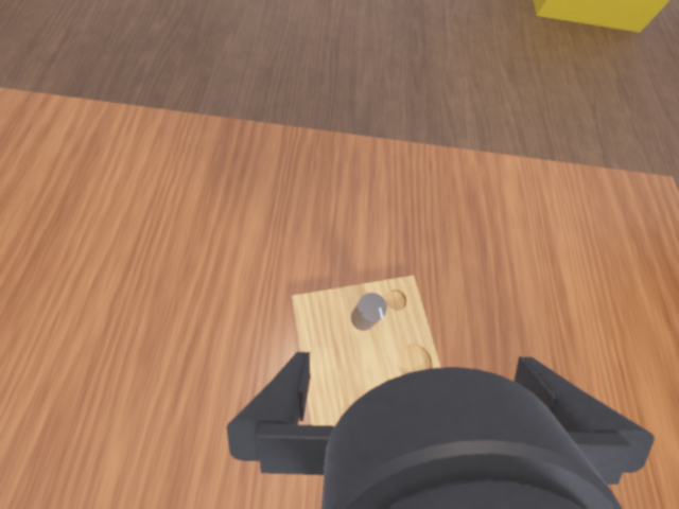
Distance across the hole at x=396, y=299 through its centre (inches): 0.7
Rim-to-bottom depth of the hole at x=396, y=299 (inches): 0.3
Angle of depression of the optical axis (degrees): 67
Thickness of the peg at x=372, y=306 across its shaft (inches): 0.8
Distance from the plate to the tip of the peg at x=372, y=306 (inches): 1.7
